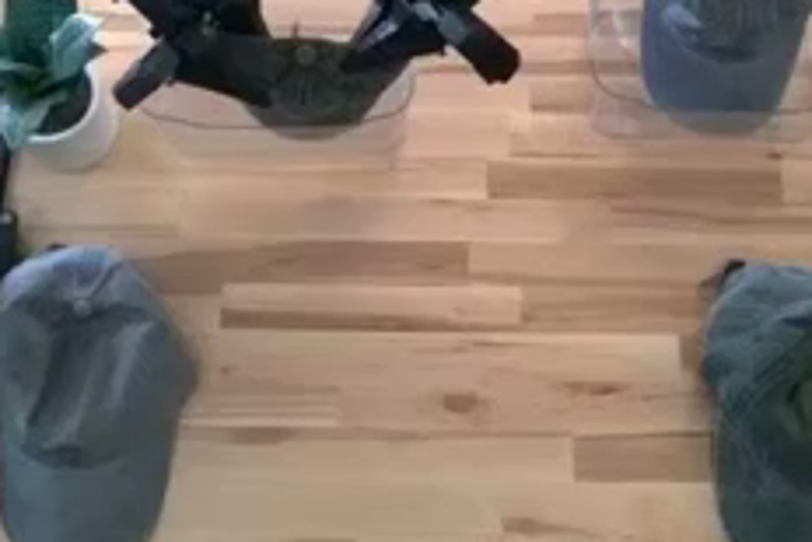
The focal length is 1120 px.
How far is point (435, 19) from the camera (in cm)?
85.0
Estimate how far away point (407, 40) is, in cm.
87.5
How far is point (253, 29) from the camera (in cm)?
87.6
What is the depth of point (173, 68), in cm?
79.2
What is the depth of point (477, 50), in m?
0.805
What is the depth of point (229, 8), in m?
0.880
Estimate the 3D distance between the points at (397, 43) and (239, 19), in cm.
12.5
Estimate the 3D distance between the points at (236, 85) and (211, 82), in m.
0.019
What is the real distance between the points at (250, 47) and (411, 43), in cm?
12.9
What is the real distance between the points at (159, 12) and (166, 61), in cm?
5.9
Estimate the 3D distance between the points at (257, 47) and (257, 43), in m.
0.004
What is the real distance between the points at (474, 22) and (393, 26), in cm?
8.1
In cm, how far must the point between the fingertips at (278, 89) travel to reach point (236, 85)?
3.7
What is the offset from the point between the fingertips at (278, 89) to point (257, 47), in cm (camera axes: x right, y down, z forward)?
-1.7, -3.3, 0.2
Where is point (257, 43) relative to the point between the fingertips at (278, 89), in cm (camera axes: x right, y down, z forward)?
-1.7, -3.6, 0.0
